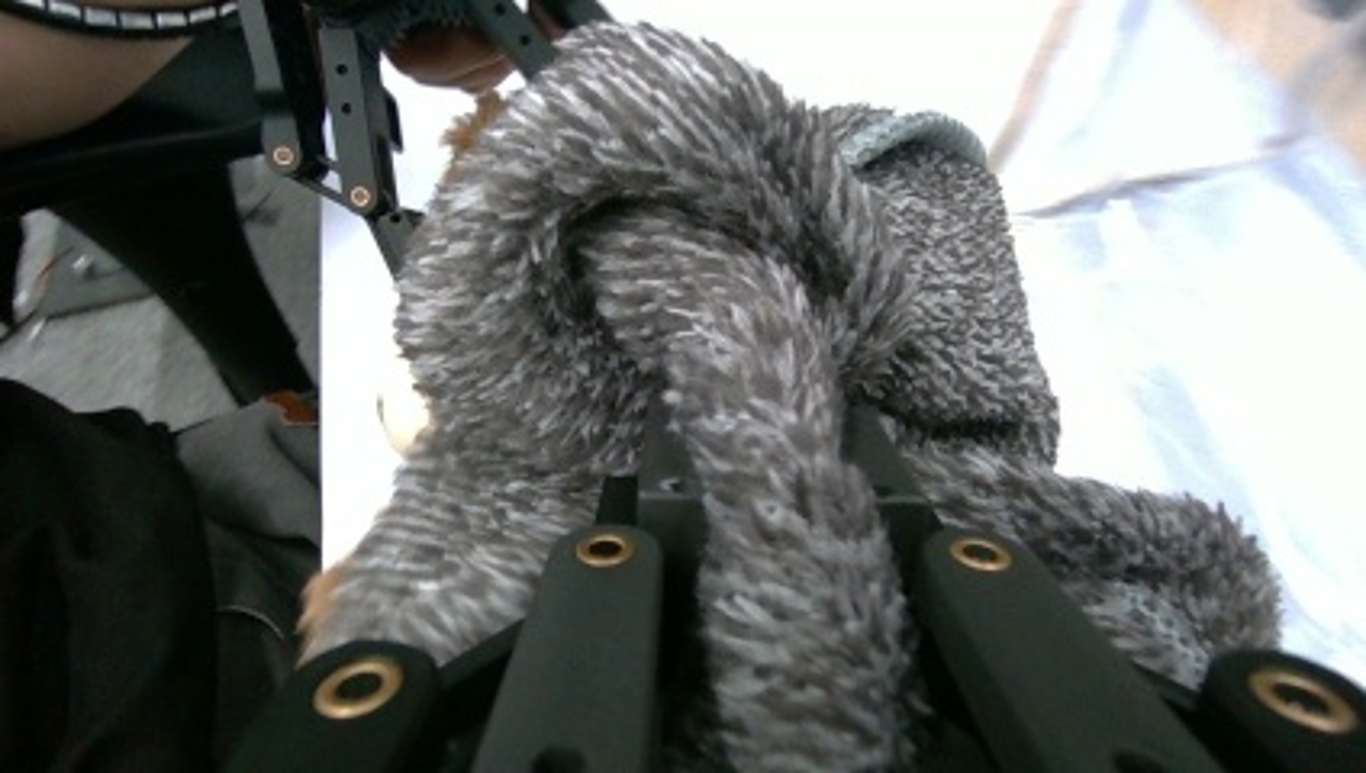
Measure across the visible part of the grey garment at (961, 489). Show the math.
True span ≈ 12.6 cm
Endpoints: (400, 313), (1273, 587)
Span in the image = √((1273 − 400)² + (587 − 313)²) = 915 px
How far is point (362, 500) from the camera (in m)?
0.292
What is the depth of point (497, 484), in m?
0.104
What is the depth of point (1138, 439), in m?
0.282
